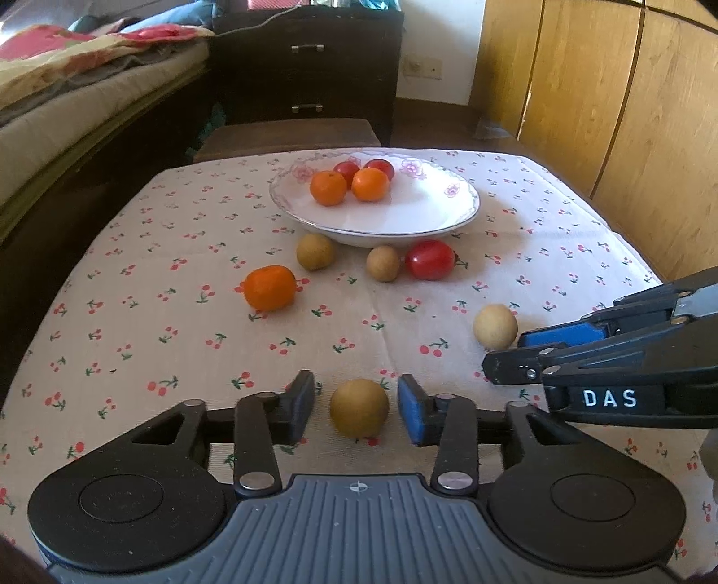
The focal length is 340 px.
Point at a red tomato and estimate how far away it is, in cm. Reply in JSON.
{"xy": [430, 260], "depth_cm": 22.8}
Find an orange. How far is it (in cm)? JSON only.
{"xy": [327, 187], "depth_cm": 28.9}
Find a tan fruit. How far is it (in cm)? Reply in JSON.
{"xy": [360, 402], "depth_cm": 13.6}
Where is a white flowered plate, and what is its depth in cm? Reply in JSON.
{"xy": [430, 201], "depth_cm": 31.6}
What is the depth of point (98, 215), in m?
0.30
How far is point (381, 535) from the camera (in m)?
0.05
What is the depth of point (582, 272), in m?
0.26
